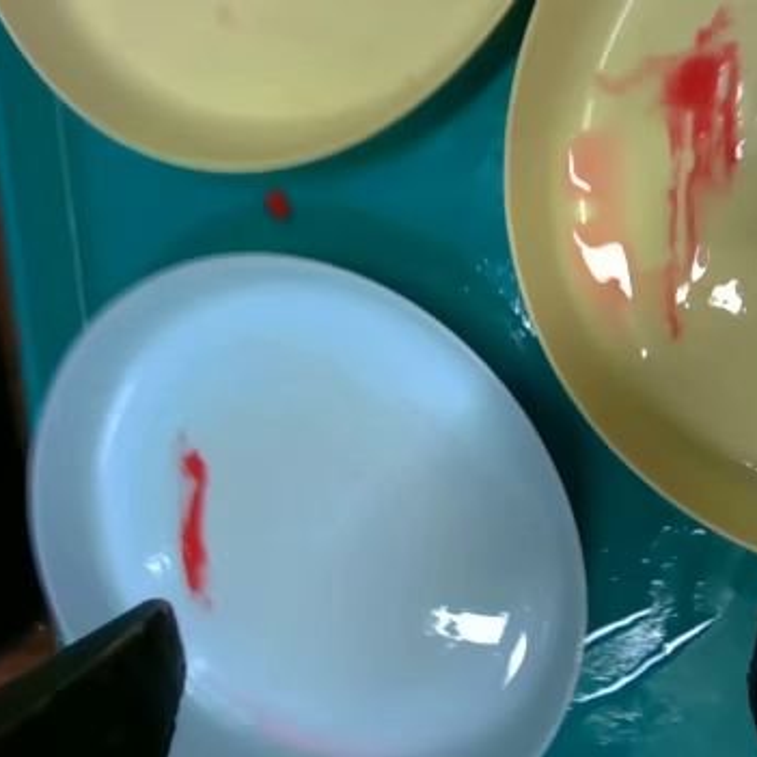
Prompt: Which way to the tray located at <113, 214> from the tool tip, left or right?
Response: left

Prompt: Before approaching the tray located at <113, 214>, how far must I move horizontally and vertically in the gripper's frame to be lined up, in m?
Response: 0.117 metres left; 0.027 metres up

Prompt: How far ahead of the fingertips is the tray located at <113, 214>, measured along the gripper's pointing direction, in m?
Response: 0.159 metres

